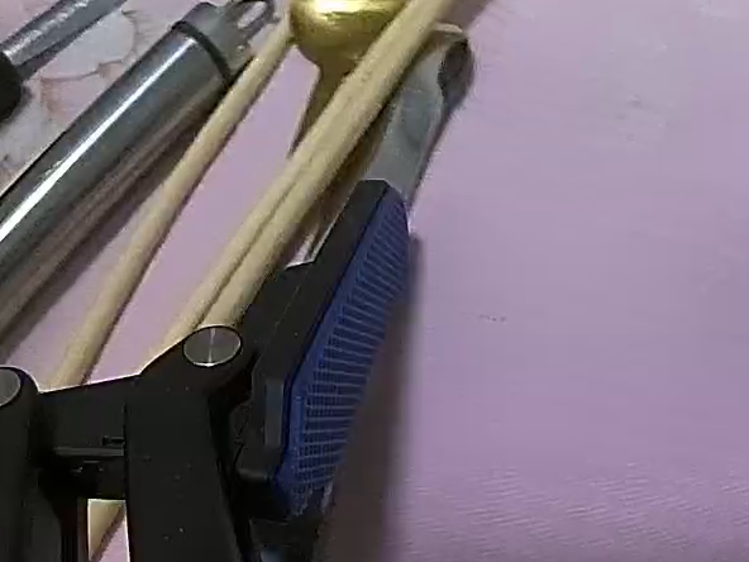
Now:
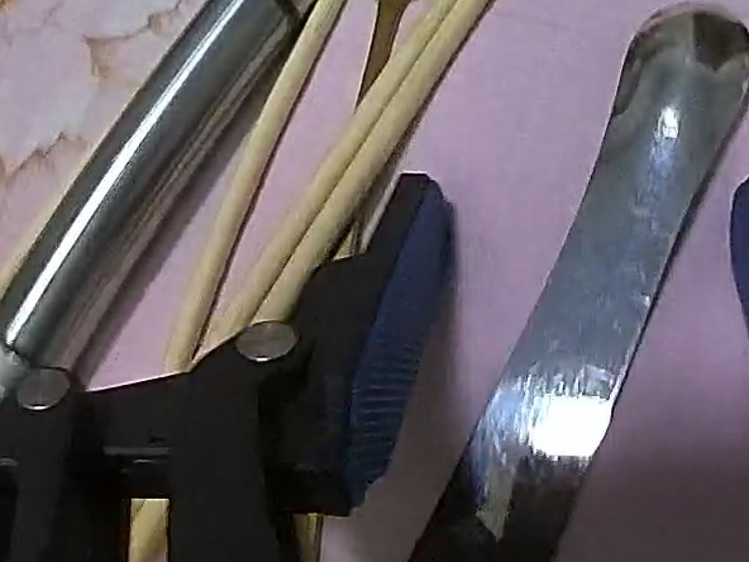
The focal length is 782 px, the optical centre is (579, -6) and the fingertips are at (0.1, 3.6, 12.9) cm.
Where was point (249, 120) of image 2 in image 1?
[173, 164]
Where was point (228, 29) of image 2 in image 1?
[163, 78]
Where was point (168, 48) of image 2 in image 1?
[107, 88]
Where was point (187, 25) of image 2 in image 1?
[128, 70]
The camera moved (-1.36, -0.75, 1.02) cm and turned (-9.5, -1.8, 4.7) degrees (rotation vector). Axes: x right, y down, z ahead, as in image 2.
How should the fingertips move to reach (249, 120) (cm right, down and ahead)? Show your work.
Same point in image 1: (173, 164)
Lens distortion: too large to triangulate
Depth by eye ≈ 13.8 cm
Right of the camera ≈ -6.3 cm
Down from the camera ≈ 2.4 cm
Offset = (right, down, depth) - fingertips = (-6.3, 2.4, 13.8) - (0.1, 3.6, 12.9) = (-6.4, -1.2, 0.9) cm
Between the fingers? no
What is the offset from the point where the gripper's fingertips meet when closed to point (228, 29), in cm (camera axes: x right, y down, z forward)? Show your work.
Same point in image 1: (163, 78)
Lens distortion: too large to triangulate
Depth by eye ≈ 13.6 cm
Right of the camera ≈ -6.6 cm
Down from the camera ≈ 0.7 cm
Offset = (right, down, depth) - fingertips = (-6.6, 0.7, 13.6) - (0.1, 3.6, 12.9) = (-6.7, -2.9, 0.7) cm
Between the fingers? no
